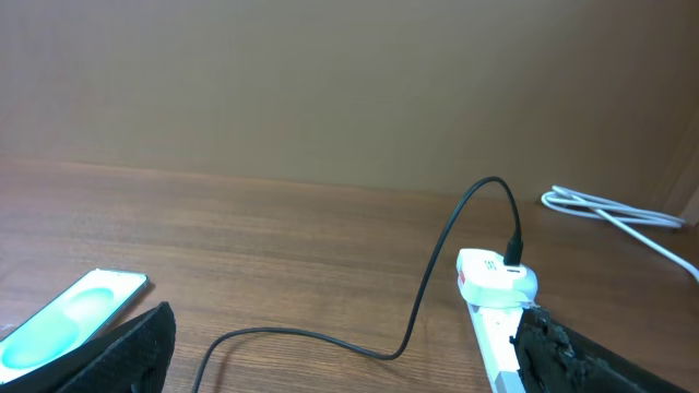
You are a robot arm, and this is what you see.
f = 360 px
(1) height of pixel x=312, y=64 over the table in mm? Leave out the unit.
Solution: 204
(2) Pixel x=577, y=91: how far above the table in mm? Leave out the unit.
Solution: 194
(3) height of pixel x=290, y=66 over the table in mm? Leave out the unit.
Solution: 198
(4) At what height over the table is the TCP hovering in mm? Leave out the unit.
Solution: 189
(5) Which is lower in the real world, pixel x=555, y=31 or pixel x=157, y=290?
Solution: pixel x=157, y=290
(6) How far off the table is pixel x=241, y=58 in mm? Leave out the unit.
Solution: 205
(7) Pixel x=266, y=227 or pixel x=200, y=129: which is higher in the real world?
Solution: pixel x=200, y=129
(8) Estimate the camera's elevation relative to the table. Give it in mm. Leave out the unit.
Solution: 261
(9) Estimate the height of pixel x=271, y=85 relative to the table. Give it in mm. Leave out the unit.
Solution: 166
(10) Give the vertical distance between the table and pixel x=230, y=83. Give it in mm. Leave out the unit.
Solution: 165
